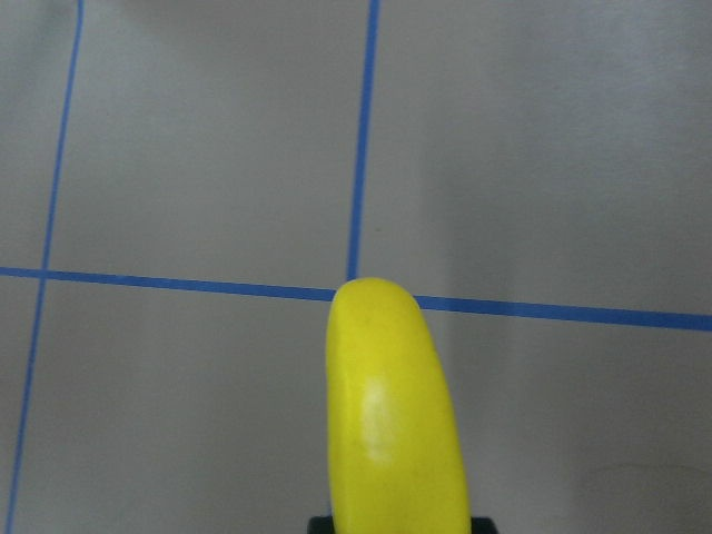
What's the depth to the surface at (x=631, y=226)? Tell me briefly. It's about 0.344 m away.
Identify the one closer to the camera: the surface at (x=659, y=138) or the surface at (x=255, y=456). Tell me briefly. The surface at (x=659, y=138).
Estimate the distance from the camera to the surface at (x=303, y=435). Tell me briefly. Looks like 0.429 m.
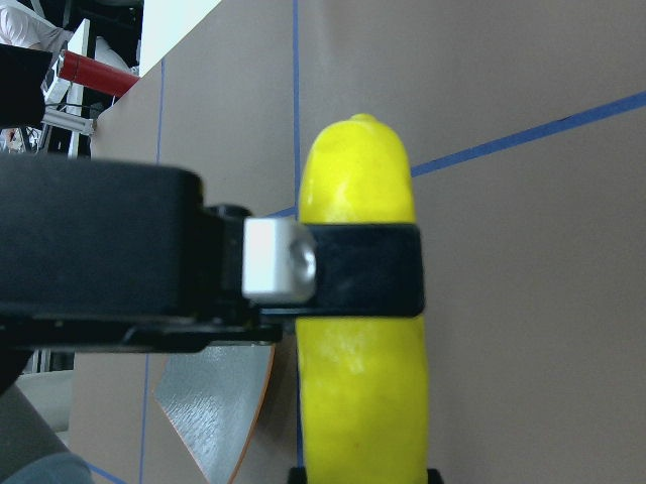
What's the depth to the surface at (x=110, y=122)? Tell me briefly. It's about 1.117 m away.
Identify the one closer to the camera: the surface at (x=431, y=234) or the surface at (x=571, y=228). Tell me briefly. The surface at (x=571, y=228).
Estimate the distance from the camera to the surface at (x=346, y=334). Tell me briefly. Looks like 0.114 m.
